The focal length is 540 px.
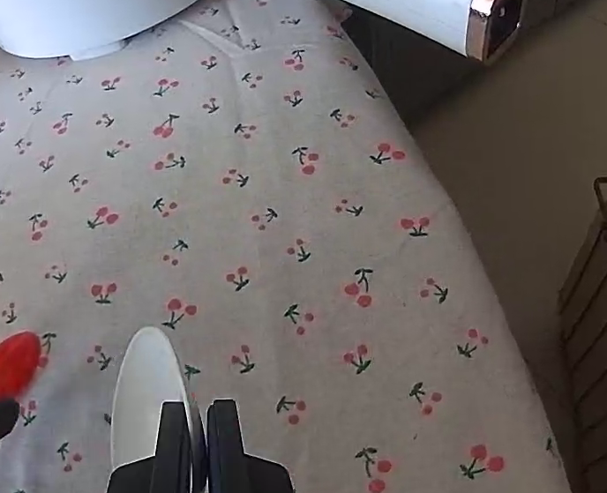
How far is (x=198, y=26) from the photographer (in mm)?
346

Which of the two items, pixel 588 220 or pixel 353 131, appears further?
pixel 588 220

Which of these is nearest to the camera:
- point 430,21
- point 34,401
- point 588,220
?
point 430,21

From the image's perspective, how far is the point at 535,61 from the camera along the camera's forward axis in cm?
71.8

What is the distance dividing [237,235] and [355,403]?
98 millimetres

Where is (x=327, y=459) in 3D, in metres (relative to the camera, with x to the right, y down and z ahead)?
(0.011, 0.080, 0.196)

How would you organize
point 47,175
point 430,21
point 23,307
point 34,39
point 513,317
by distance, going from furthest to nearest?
point 513,317 → point 34,39 → point 47,175 → point 23,307 → point 430,21

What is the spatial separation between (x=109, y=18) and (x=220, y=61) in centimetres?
7.9

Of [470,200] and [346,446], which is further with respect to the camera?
[470,200]

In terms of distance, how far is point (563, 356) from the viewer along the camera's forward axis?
495 mm

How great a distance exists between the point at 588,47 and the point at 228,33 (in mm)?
669

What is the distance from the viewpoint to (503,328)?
0.710 ft

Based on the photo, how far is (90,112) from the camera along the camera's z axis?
31.7 cm

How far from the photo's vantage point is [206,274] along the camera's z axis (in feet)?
0.81

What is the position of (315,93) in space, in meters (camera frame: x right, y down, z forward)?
(0.009, -0.086, 0.299)

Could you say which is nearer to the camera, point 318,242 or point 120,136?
point 318,242

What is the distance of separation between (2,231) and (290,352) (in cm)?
18.3

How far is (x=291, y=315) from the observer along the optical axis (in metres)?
0.23

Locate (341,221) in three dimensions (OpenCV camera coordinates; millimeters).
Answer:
(18, -11, 253)

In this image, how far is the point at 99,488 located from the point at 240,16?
300mm

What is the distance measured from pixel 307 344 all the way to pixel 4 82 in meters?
0.30

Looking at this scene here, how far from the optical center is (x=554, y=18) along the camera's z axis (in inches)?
30.11

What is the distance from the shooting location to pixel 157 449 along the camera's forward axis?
0.10 metres
